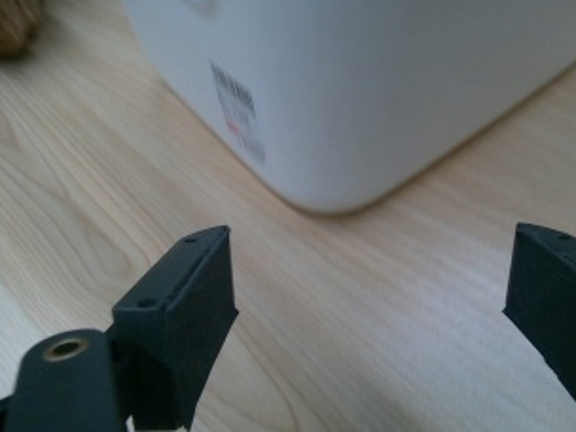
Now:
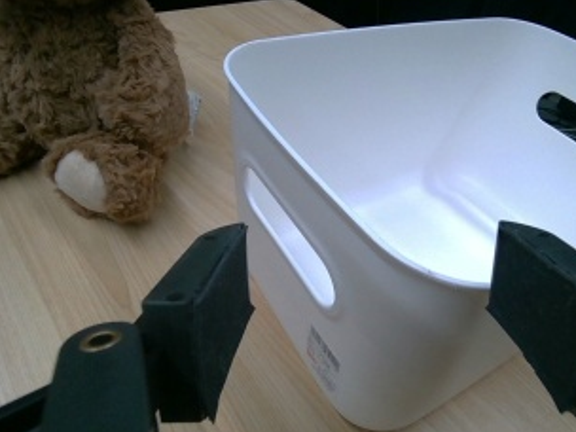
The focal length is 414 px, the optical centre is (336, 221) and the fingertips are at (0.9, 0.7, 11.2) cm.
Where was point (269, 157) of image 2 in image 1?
out of view
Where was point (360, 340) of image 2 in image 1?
[265, 32]
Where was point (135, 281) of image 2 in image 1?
[20, 117]
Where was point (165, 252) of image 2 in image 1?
[56, 82]
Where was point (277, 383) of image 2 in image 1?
[209, 190]
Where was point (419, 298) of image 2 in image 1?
out of view
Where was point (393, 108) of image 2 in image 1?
out of view
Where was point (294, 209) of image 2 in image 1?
out of view
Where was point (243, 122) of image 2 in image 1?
out of view
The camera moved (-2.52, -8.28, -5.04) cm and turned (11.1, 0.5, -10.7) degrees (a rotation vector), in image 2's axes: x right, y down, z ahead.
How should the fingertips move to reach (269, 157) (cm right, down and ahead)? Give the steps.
Match in image 1: out of view, so can't triangulate
Estimated depth ~ 19.4 cm
Right of the camera = (x - centre x) * depth / focal length = (269 - 336) * 19.4 / 414 = -3.1 cm
Down from the camera = (y - centre y) * depth / focal length = (157 - 221) * 19.4 / 414 = -3.0 cm
Offset = (right, down, depth) - fingertips = (-3.1, -3.0, 19.4) - (0.9, 0.7, 11.2) = (-4.0, -3.7, 8.2) cm
If I closed now, would that point be between the fingertips? no
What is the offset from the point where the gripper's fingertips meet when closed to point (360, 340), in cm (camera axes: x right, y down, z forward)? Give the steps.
Match in image 1: (265, 32)
Lens distortion: small
Without the rotation = (265, 32) rotated by (-11.1, -0.5, 10.7) degrees = (293, 112)
Shift in y = 112 - 340 = -228 px
Pixels from centre = 112 - 221 = -109 px
Depth = (focal length * move down - pixels from centre * move ahead) / shift = (414 * (-8.28) - (-109) * (-5.04)) / (-228) = (-3427.92 - 549.36) / (-228) = -3977.28 / (-228) = 17.4 cm
Right of the camera = (x - centre x) * depth / focal length = (360 - 336) * 17.4 / 414 = 1.0 cm
Down from the camera = (y - centre y) * depth / focal length = (340 - 221) * 17.4 / 414 = 5.0 cm
Offset = (right, down, depth) - fingertips = (1.0, 5.0, 17.4) - (0.9, 0.7, 11.2) = (0.1, 4.3, 6.2) cm
If I closed now, would that point be between the fingertips? no
